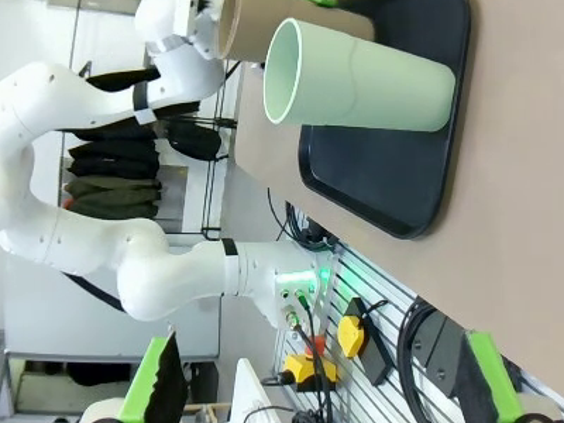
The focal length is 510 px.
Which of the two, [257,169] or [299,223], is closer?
[257,169]

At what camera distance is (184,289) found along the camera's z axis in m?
0.943

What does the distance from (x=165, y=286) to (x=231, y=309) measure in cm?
304.2

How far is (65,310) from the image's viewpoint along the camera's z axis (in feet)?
12.757

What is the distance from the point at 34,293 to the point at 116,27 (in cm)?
226.2

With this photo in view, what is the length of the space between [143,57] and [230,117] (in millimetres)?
913

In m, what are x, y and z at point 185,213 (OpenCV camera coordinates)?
(-0.853, 0.020, 4.471)

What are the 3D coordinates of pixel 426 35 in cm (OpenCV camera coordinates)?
(14.4, -17.7, 48.1)

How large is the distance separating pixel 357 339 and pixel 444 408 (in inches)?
8.13

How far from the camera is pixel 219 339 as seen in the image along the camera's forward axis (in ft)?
13.486

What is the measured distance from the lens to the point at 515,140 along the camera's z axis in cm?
37.1

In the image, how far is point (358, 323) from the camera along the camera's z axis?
82.6 centimetres

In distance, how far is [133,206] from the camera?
401.3cm

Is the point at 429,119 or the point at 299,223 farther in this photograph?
the point at 299,223

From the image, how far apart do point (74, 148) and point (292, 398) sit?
3.335 m

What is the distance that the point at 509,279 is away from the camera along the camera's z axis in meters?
0.371

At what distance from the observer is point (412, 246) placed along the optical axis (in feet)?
1.638

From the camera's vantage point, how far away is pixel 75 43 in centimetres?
382.5

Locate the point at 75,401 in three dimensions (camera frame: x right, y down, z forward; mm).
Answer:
(-2147, 1957, 4768)

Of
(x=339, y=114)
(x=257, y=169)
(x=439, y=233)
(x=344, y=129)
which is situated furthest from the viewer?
(x=257, y=169)

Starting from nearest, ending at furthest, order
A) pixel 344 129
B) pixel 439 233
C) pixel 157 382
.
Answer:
pixel 157 382 < pixel 439 233 < pixel 344 129

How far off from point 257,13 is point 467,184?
0.262m

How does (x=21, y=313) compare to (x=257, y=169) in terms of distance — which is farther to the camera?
(x=21, y=313)
